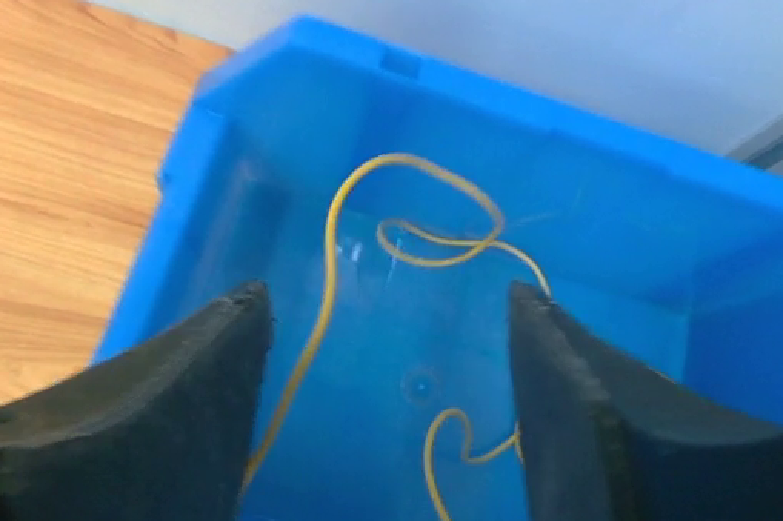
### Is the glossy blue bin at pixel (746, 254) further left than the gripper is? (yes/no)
No

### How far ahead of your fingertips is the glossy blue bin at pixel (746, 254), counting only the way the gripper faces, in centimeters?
I'd say 5.3 centimeters.

